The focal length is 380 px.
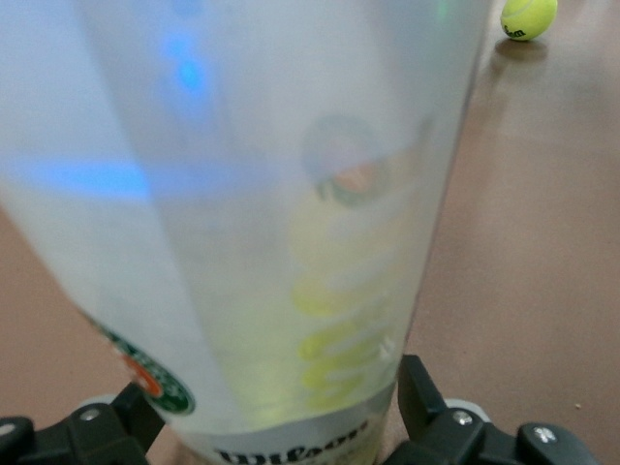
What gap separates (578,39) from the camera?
0.489 meters

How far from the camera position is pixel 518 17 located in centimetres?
47.3

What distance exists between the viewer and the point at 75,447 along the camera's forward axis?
0.093m

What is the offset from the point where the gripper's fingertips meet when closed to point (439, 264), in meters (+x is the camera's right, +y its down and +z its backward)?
(0.086, -0.045, -0.060)

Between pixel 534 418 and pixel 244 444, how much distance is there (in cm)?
13.4

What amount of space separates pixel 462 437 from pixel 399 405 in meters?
0.053

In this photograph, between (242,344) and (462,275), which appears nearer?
(242,344)

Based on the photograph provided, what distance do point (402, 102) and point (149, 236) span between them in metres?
0.100

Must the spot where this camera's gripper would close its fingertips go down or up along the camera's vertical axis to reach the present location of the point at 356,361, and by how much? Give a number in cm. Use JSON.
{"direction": "up", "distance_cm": 2.9}

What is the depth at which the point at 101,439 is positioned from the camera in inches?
3.72

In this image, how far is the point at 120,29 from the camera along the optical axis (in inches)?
2.21

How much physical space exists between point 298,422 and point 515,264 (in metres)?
0.181

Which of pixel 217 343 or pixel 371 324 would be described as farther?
pixel 371 324

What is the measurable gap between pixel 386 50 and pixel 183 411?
106 millimetres

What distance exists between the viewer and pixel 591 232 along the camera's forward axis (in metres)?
0.240

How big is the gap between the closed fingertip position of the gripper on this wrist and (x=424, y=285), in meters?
0.096

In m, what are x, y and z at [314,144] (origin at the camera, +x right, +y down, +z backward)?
(0.000, -0.019, -0.077)

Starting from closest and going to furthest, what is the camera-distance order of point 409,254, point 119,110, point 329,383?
1. point 119,110
2. point 329,383
3. point 409,254

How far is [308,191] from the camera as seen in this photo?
0.075 meters

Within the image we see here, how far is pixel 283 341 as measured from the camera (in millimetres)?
83

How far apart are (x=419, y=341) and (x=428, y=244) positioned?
0.060 meters

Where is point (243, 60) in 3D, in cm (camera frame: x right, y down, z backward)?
(-1.1, -2.9, -6.2)

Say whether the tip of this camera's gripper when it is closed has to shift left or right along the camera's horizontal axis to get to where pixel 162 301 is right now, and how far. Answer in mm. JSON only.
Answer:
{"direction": "left", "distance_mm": 20}

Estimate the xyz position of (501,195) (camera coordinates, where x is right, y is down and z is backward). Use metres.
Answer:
(0.135, -0.030, -0.268)

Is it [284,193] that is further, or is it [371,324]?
[371,324]

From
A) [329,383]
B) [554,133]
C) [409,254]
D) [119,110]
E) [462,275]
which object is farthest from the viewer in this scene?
[554,133]

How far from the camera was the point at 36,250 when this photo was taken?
0.241 metres
